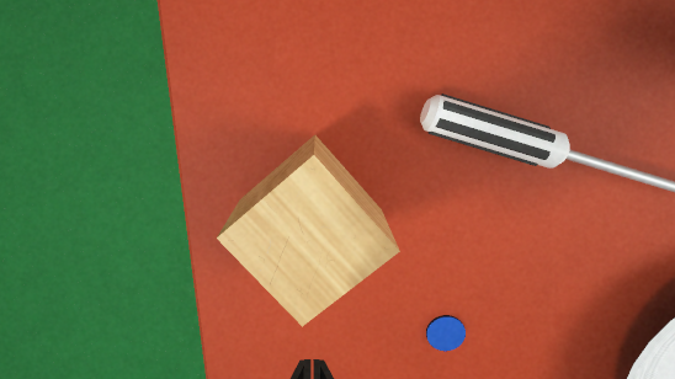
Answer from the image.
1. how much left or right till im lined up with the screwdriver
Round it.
Right 9 centimetres
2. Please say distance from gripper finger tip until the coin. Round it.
12 centimetres
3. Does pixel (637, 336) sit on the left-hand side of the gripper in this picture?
Nope
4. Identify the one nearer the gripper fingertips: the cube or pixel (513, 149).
The cube
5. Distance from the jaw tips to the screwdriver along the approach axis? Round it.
7 centimetres
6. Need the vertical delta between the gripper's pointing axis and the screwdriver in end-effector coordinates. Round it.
Up 7 centimetres
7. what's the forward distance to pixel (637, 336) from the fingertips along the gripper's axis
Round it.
9 centimetres
